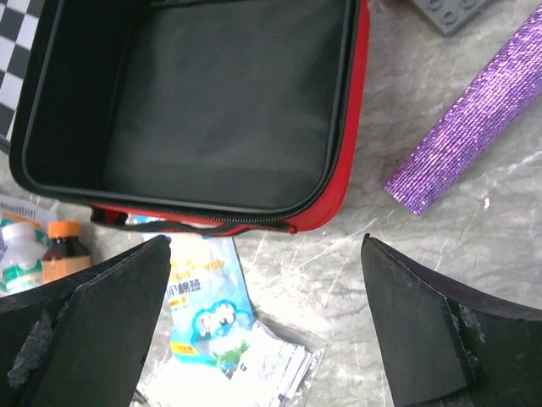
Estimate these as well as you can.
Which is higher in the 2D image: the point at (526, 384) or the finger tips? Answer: The finger tips are higher in the 2D image.
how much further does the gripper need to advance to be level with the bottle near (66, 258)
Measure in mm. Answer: Roughly 88 mm.
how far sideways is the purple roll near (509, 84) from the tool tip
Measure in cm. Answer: About 16.1 cm to the right, I think.
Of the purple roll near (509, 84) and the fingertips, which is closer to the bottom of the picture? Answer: The fingertips are nearer the bottom of the picture than the purple roll near (509, 84).
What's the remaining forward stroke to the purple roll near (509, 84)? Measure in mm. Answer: I'd say 123 mm.
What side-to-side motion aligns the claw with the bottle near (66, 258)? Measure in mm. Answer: Estimate: 211 mm to the left.
